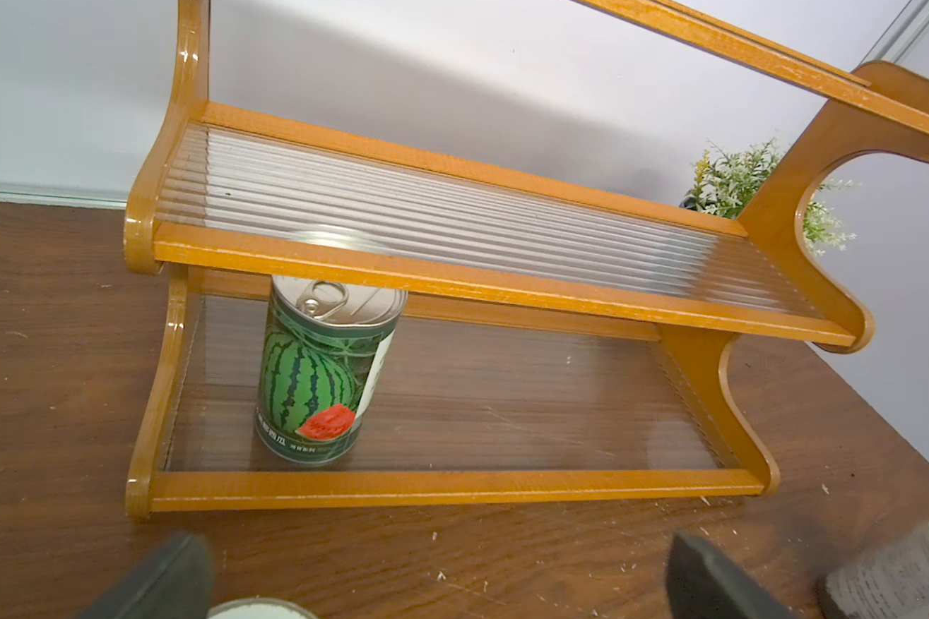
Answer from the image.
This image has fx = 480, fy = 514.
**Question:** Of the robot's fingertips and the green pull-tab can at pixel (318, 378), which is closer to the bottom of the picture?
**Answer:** The robot's fingertips are closer to the bottom edge than the green pull-tab can at pixel (318, 378).

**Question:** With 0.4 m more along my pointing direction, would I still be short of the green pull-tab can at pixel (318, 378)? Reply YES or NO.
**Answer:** NO.

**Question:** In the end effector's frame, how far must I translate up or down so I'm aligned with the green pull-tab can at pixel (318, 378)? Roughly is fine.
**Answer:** It's 0.08 m down.

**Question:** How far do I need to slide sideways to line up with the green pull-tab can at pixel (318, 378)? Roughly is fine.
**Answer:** 0.06 m left, approximately.

